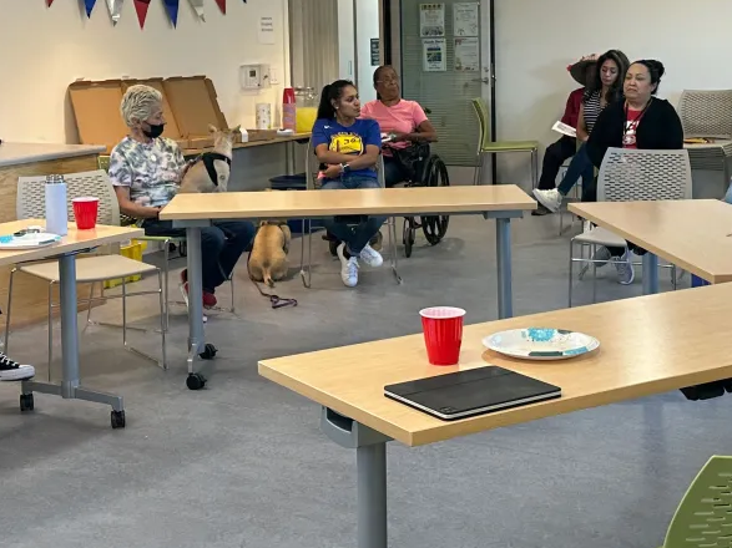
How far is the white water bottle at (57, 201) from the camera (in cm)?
468.0
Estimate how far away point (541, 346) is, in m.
2.707
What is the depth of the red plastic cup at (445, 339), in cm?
258.6
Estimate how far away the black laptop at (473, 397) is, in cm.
239.6
